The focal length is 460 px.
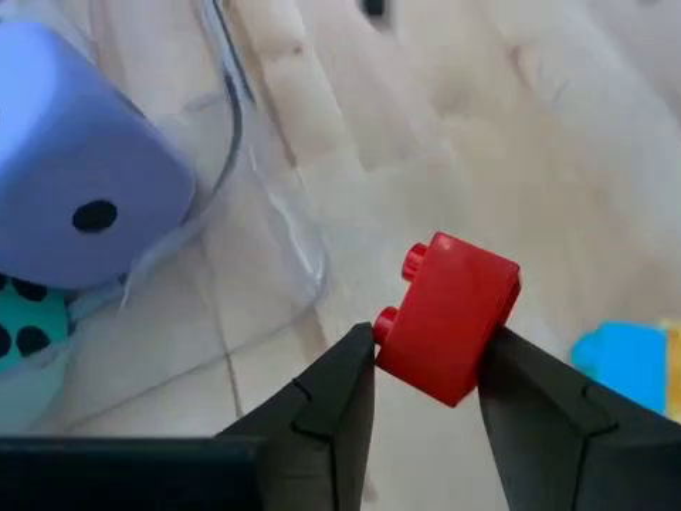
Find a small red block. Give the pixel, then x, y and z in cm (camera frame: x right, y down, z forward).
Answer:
(451, 315), at (2.3, 1.2, 9.2)

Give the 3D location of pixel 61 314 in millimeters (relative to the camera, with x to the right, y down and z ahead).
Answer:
(-130, 28, 227)

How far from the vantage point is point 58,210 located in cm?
18.5

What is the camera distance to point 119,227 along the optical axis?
20.9cm

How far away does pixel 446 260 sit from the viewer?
0.307ft

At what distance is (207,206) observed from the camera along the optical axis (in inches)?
9.49

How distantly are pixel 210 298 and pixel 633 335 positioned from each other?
0.175 m

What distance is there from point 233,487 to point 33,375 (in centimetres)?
20.8

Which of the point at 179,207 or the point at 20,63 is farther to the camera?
the point at 179,207

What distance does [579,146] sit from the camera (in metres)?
0.197

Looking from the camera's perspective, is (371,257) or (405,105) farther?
(405,105)

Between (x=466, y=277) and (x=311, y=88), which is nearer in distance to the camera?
(x=466, y=277)

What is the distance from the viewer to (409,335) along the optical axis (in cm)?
9.4

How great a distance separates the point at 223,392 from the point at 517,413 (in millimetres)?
155

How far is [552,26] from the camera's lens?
223 millimetres

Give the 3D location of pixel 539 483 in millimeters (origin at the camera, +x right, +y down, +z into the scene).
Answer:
(31, 35, 67)

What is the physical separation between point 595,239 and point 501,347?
4.83 inches

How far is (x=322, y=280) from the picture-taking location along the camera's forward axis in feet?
0.685
